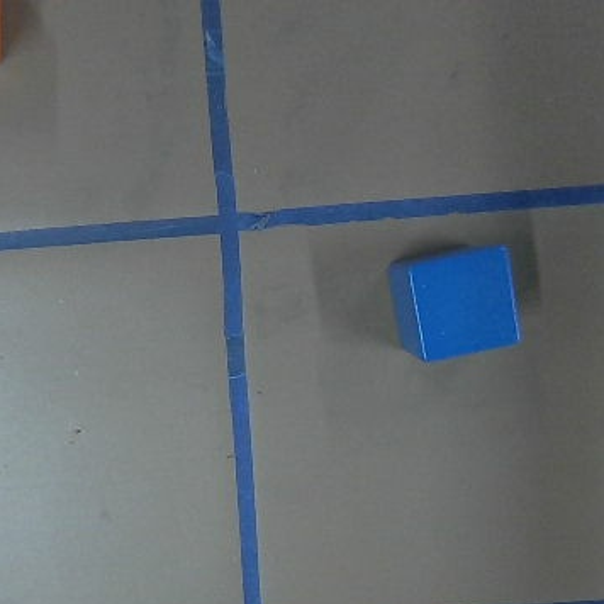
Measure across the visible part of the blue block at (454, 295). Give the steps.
True size ~ 5.0 cm
Endpoints: (447, 254), (464, 352)
Size in pixels = sqrt((464 - 447)**2 + (352 - 254)**2) = 99 px
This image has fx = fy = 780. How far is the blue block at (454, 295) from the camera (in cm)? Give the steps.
Depth = focal length * true size / size in pixels = 780 * 5.0 / 99 = 39.4 cm
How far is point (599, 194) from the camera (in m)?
0.426
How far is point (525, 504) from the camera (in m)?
0.460
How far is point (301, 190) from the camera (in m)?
0.426
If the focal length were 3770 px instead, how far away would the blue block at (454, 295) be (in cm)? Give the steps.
Depth = focal length * true size / size in pixels = 3770 * 5.0 / 99 = 190.4 cm
